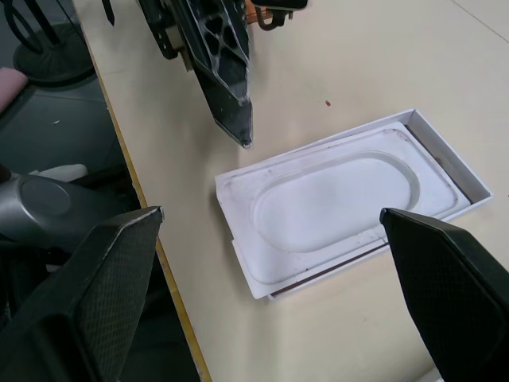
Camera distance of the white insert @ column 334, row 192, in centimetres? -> roughly 25.1 centimetres
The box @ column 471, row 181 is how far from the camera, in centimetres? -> roughly 24.7 centimetres
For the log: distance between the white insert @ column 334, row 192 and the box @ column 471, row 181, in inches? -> roughly 4.3 inches
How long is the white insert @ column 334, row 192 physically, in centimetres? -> roughly 17.9 centimetres
